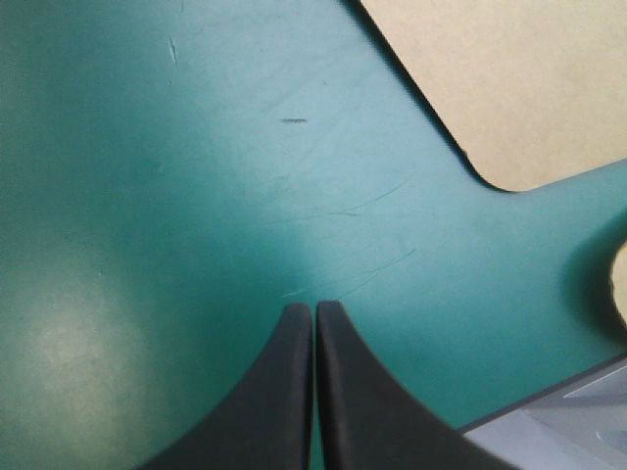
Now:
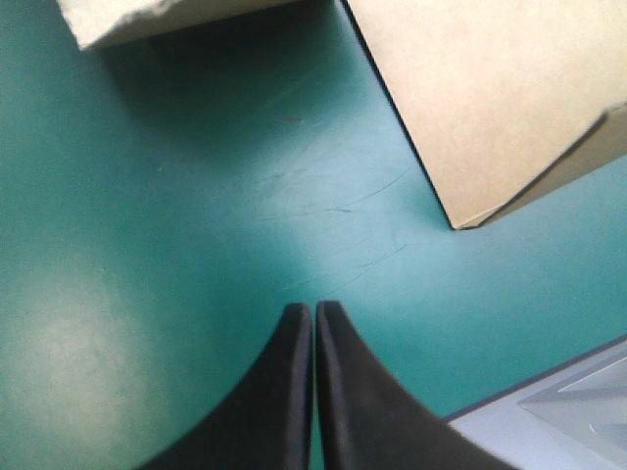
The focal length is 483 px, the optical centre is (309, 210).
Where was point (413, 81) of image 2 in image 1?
[423, 81]
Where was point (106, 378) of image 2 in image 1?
[102, 387]
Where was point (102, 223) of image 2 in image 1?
[100, 226]
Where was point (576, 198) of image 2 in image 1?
[591, 202]
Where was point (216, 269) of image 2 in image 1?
[217, 274]
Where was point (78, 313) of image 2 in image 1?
[74, 319]
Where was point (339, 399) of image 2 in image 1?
on the gripper
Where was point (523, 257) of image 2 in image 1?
[536, 263]
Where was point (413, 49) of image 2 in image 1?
[423, 48]
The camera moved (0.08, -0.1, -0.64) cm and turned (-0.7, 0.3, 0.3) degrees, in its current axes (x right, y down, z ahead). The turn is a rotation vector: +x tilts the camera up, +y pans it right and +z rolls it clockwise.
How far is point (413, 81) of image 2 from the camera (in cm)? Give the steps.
In image 1: (423, 81)
Lens distortion: small
Without the rotation = (423, 81) rotated by (0.7, -0.3, -0.3) degrees = (420, 74)
Shift in x = 420 − 413 = 7 px, too small to triangulate
Estimated depth ≈ 19.2 cm
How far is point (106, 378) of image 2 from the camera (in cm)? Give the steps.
In image 1: (102, 387)
Lens distortion: small
Without the rotation = (102, 387) rotated by (0.7, -0.3, -0.3) degrees = (101, 382)
Shift in x = 101 − 106 = -5 px, too small to triangulate
Estimated depth ≈ 17.9 cm
